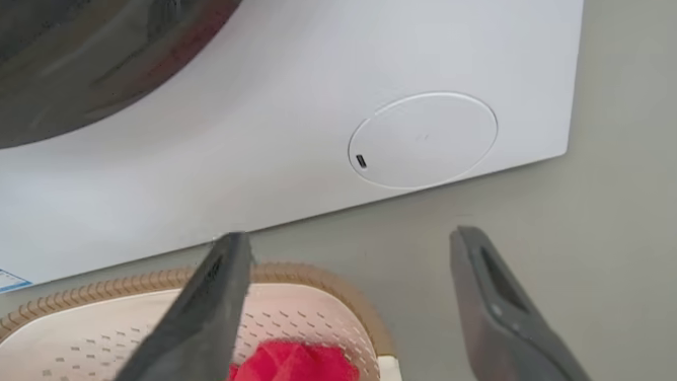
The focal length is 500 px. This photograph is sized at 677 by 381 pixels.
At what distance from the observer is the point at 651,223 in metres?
0.35

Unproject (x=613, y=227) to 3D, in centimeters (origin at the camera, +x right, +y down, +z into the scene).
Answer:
(19.9, 2.7, 35.8)

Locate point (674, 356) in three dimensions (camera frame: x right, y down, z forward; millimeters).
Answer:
(206, 102, 307)

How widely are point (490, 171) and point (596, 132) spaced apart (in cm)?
9.1

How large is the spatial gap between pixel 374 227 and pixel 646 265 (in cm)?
19.8

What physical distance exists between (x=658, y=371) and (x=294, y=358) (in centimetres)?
22.1

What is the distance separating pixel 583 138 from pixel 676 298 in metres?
0.14

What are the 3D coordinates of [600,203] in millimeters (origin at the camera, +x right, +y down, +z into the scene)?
(195, 9, 370)

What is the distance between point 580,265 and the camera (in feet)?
1.16

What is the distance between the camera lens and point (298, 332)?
0.989 ft

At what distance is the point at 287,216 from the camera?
42.9 centimetres

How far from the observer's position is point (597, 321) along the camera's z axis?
0.33 metres

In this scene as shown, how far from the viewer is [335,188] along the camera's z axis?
0.40 m

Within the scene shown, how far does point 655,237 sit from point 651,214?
18 mm

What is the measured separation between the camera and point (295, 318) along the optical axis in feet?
0.95

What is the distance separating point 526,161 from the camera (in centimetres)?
39.7

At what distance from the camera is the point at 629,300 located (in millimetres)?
331

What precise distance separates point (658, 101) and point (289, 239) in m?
0.32
